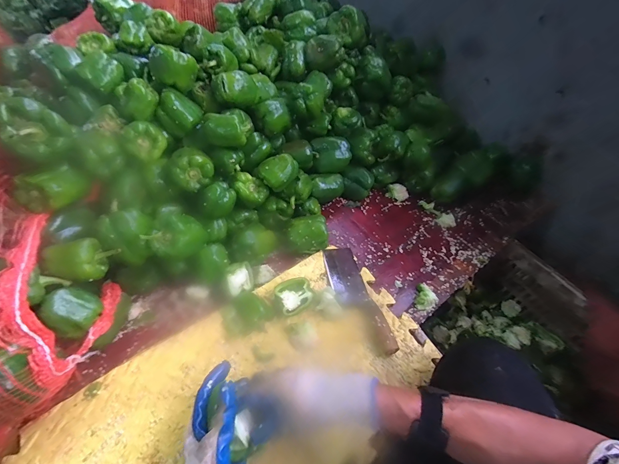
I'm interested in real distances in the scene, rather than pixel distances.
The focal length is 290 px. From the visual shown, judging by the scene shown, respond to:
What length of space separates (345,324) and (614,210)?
0.662 metres

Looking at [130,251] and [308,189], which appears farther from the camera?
[308,189]

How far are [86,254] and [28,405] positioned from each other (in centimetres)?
20.1

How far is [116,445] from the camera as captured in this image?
1.292 feet

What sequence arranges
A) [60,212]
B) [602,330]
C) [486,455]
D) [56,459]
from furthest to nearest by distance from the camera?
[602,330], [60,212], [56,459], [486,455]

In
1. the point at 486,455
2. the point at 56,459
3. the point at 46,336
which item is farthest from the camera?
the point at 56,459

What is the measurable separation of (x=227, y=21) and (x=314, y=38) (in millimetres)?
238

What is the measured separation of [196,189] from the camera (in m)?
0.532

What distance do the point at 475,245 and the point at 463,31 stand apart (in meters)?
0.462

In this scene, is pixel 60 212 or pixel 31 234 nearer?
pixel 31 234

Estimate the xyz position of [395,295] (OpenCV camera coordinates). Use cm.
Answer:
(16.4, 12.2, 56.2)

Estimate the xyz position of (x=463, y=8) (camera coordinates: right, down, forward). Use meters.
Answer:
(0.314, -0.456, 0.600)

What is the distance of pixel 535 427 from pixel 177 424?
432 millimetres

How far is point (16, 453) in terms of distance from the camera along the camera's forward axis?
0.383 meters

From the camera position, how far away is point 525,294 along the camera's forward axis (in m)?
0.685

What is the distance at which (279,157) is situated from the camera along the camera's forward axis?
56.9 centimetres

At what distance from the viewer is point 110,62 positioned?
1.768ft

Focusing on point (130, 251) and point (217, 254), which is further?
point (217, 254)

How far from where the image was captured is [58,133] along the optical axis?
44.7cm

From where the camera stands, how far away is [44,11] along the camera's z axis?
1.272 m

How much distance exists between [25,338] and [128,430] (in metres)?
0.192

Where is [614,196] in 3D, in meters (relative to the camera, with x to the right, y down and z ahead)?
(0.641, -0.074, 0.617)

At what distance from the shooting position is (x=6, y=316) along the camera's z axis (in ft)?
1.053
